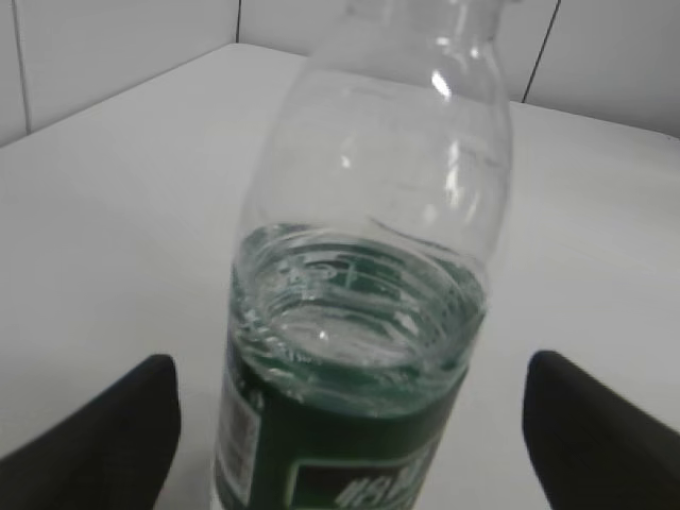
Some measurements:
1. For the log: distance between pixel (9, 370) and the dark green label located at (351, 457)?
Approximately 16.2 centimetres.
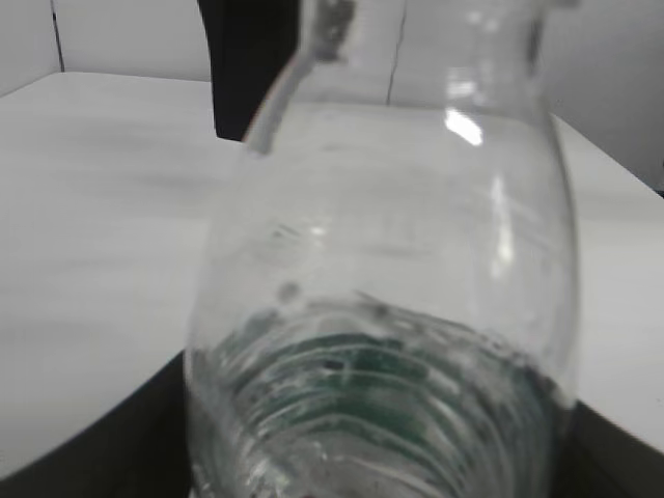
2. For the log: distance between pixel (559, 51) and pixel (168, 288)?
Approximately 54.6 centimetres.
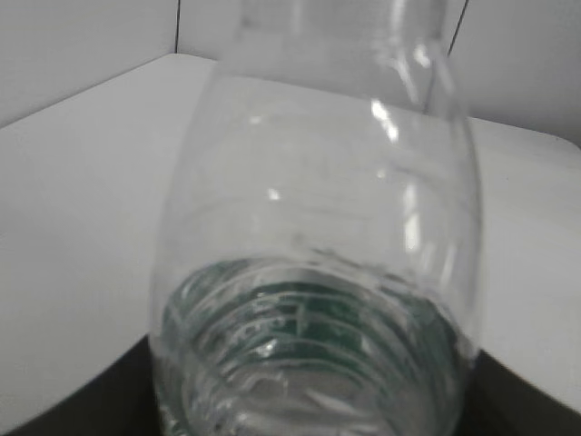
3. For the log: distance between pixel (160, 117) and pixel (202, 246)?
Approximately 21.5 centimetres.
